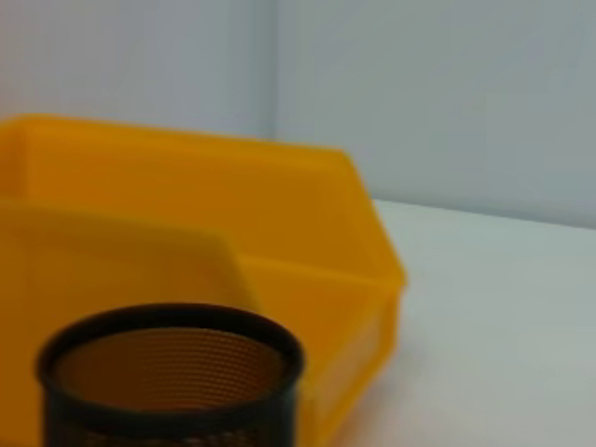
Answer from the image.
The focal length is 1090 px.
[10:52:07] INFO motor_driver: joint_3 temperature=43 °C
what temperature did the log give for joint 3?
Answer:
43 °c
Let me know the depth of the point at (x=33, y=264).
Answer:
44.0 centimeters
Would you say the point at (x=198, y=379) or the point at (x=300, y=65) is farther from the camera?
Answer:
the point at (x=300, y=65)
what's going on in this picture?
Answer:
a yellow-orange open bin sits on a white surface with a round black mesh holder in front of it, all a bit blurry.
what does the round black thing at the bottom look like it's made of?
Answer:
it looks like metal mesh with a dark rim.
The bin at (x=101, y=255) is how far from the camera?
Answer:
42.5 centimeters
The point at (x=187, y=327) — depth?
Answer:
37.8 centimeters
